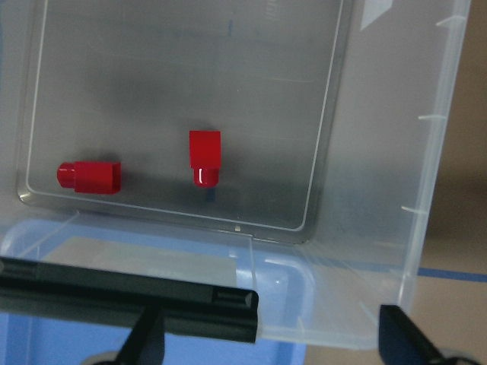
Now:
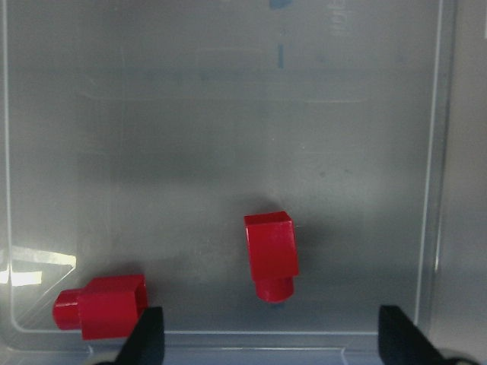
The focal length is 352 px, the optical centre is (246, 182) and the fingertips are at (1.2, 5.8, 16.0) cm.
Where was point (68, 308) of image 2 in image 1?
[67, 172]
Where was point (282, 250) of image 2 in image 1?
[212, 149]
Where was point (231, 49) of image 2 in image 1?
[198, 19]
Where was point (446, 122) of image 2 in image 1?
[337, 88]
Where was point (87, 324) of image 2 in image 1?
[78, 183]
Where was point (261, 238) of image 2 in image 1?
[199, 140]
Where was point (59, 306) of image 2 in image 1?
[62, 170]
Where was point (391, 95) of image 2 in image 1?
[301, 64]
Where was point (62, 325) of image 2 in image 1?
[62, 183]
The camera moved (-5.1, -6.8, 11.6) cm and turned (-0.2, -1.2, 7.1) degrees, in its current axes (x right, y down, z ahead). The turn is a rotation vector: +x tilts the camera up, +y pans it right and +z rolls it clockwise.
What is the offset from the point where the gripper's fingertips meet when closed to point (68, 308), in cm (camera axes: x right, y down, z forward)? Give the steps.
Match in image 1: (67, 172)
Lens distortion: small
Without the rotation = (67, 172) rotated by (0.2, 1.2, -7.1) degrees = (76, 192)
Shift in y = 192 − 308 = -116 px
Pixels from centre = 192 − 182 = 10 px
Depth = (focal length × move down − pixels from centre × move ahead) / shift = (352 × (-6.8) − 10 × 11.6) / (-116) = (-2393.6 − 116) / (-116) = -2509.6 / (-116) = 21.6 cm
Right of the camera = (x − centre x) × depth / focal length = (68 − 246) × 21.6 / 352 = -10.9 cm
Down from the camera = (y − centre y) × depth / focal length = (308 − 182) × 21.6 / 352 = 7.7 cm
Offset = (right, down, depth) − fingertips = (-10.9, 7.7, 21.6) − (1.2, 5.8, 16.0) = (-12.1, 1.9, 5.6) cm
Between the fingers? no
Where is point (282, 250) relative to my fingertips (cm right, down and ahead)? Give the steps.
Match in image 1: (212, 149)
Lens distortion: small
Without the rotation = (212, 149) rotated by (0.2, 1.2, -7.1) degrees = (216, 152)
Shift in y = 152 − 250 = -98 px
Pixels from centre = 152 − 182 = -30 px
Depth = (focal length × move down − pixels from centre × move ahead) / shift = (352 × (-6.8) − (-30) × 11.6) / (-98) = (-2393.6 − (-348)) / (-98) = -2045.6 / (-98) = 20.9 cm
Right of the camera = (x − centre x) × depth / focal length = (282 − 246) × 20.9 / 352 = 2.1 cm
Down from the camera = (y − centre y) × depth / focal length = (250 − 182) × 20.9 / 352 = 4.0 cm
Offset = (right, down, depth) − fingertips = (2.1, 4.0, 20.9) − (1.2, 5.8, 16.0) = (0.9, -1.8, 4.9) cm
Between the fingers? no
